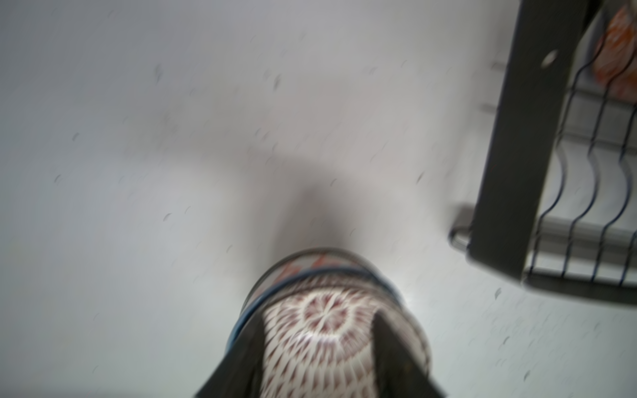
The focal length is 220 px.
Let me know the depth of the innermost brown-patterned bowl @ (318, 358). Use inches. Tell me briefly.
The depth is 6.8 inches.

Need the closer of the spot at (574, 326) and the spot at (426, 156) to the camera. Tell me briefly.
I'd say the spot at (426, 156).

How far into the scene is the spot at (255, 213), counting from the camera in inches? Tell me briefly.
Approximately 8.1 inches.

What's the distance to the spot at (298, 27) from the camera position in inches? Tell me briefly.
Maybe 7.7 inches.

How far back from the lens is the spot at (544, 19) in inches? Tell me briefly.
I'd say 6.5 inches.

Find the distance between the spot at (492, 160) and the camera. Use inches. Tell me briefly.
Somewhere near 7.5 inches.

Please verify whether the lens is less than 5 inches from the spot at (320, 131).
no

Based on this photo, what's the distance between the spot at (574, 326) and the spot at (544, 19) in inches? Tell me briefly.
approx 11.9 inches

